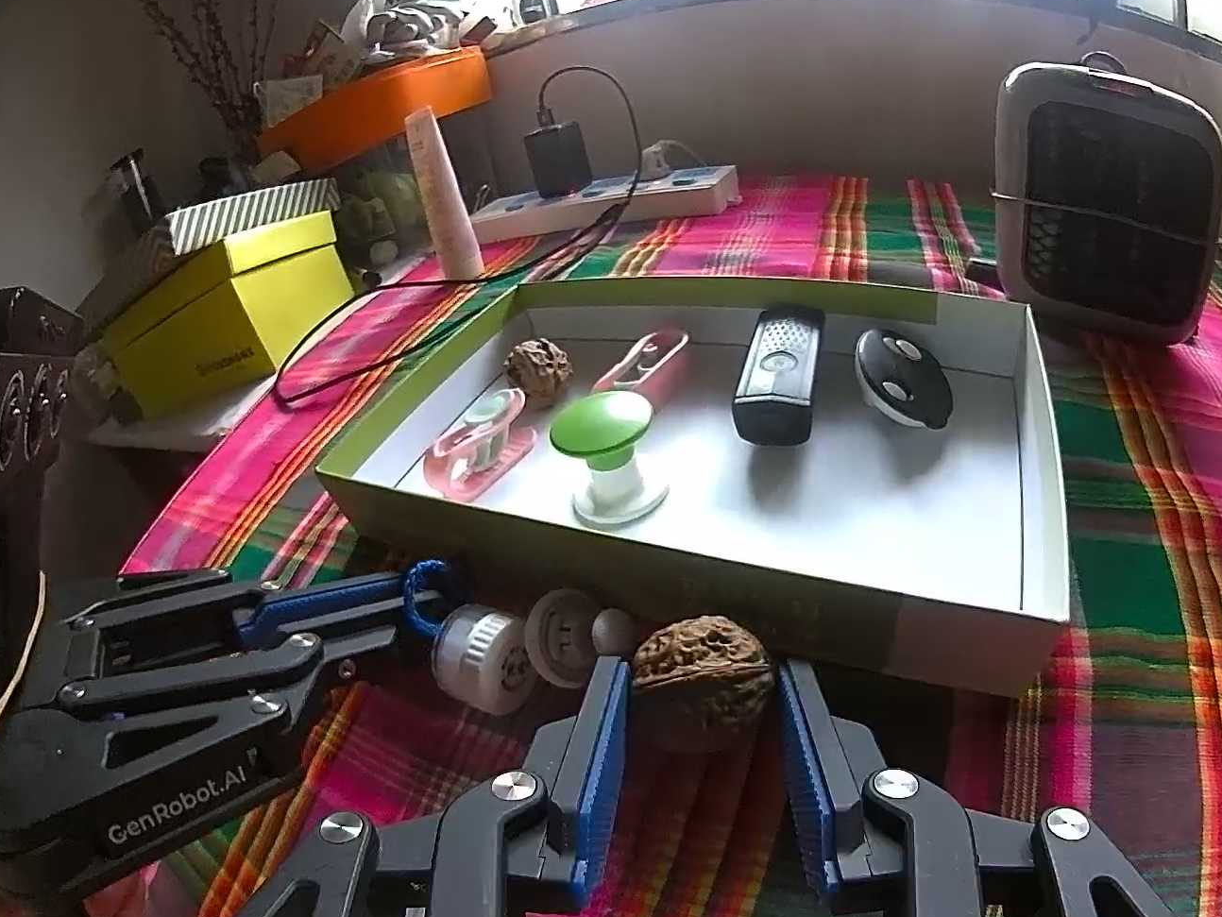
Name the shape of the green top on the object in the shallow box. round, like a disc
Looking at the picture, what's the actual width of the walnut @ [702, 680] in inches? Just the number. 1.1
How far does the camera sit from the walnut @ [702, 680] in inches? Just the number. 4.4
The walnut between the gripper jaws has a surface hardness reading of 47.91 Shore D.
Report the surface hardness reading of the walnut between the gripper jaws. The walnut between the gripper jaws has a surface hardness reading of 47.91 Shore D.
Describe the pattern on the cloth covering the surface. multicoloured plaid
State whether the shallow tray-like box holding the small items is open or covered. open
